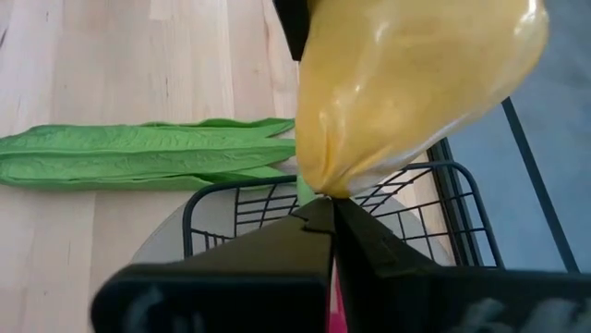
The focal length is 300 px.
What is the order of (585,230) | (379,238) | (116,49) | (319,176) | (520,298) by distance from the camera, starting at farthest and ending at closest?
(585,230) → (116,49) → (319,176) → (379,238) → (520,298)

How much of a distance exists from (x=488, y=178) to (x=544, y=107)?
0.672m

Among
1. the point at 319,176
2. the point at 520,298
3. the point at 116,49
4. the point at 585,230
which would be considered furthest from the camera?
the point at 585,230

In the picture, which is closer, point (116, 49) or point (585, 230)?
point (116, 49)

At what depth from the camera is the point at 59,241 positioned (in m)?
0.273

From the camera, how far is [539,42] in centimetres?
8.5

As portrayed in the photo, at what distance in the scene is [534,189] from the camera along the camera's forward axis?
144.4 cm

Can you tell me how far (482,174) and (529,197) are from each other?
0.880ft

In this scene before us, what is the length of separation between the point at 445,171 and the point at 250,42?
11.74 inches

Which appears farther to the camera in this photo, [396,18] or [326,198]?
[326,198]

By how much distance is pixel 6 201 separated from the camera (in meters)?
0.275

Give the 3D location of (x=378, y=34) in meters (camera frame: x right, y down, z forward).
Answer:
(0.022, -0.036, 0.081)

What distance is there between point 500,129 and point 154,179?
1734 mm

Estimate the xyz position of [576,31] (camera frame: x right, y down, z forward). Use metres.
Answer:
(1.875, -0.893, 1.970)

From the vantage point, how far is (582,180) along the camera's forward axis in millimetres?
1534

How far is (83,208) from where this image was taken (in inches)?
11.28

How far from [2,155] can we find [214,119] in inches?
6.96

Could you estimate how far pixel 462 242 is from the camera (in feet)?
1.133

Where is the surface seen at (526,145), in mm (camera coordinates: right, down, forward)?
(1200, -106, 1529)

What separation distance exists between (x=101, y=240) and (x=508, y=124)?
1.842 m

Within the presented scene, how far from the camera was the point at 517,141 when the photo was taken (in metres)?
1.524

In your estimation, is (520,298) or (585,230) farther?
(585,230)

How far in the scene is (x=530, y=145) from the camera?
153.6cm
